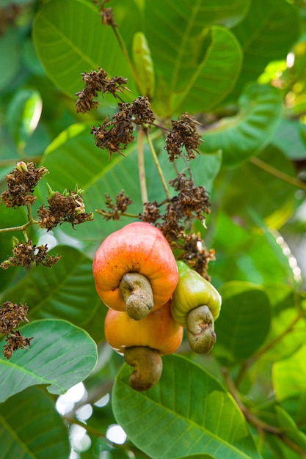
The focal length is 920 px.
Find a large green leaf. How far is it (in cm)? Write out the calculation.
Position in the image: (112, 176)
Edges: (42, 180), (215, 176)
Apparent size = √((215 - 42)² + (180 - 176)²) = 173 px
Real size ≈ 14.2 cm
Distance = focal length × real size / apparent size = 920 × 14.2 / 173 = 75.5 cm
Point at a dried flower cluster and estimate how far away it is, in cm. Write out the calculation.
Position in the image: (175, 147)
Edges: (96, 2), (206, 275)
Apparent size = √((206 - 96)² + (275 - 2)²) = 294 px
Real size ≈ 19.2 cm
Distance = focal length × real size / apparent size = 920 × 19.2 / 294 = 60.1 cm
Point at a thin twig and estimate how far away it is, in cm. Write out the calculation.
Position in the image: (141, 167)
Edges: (140, 128), (144, 209)
Apparent size = √((144 - 140)² + (209 - 128)²) = 81 px
Real size ≈ 5.7 cm
Distance = focal length × real size / apparent size = 920 × 5.7 / 81 = 64.7 cm
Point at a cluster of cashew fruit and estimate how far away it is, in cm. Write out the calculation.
Position in the image: (151, 300)
Edges: (125, 227), (158, 380)
Apparent size = √((158 - 125)² + (380 - 227)²) = 157 px
Real size ≈ 9.6 cm
Distance = focal length × real size / apparent size = 920 × 9.6 / 157 = 56.3 cm
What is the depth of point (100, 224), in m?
0.716
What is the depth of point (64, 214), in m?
0.550
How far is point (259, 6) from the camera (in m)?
0.876
